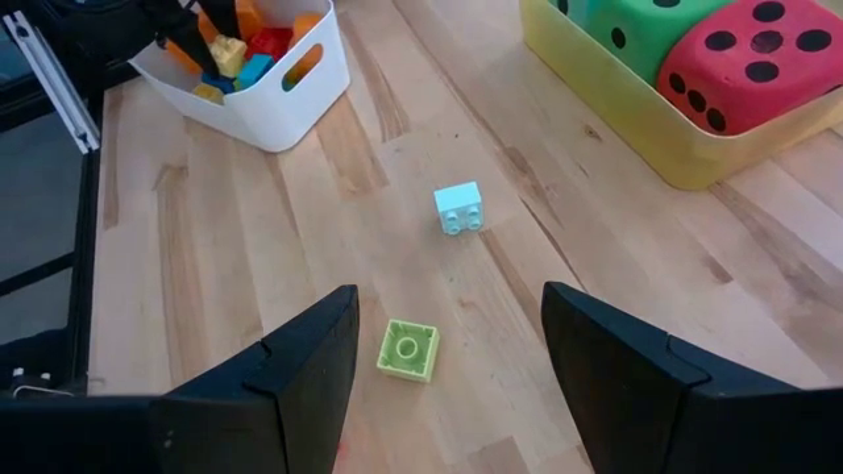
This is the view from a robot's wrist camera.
- Along the viewing direction, how far away is the green block at <411, 340> (mm)?
- about 273 mm
- Quick check: how far is the pale blue block at <457, 198> from the green block at <411, 340> (mm)?
- about 106 mm
- The green block at <411, 340> — how wide is it in reality (mm)?
- about 35 mm
- Give me the width of the pale blue block at <457, 198>, please. I need it in mm.
- about 30 mm
- What distance separates the yellow tray from the camera (mm)?
- about 280 mm
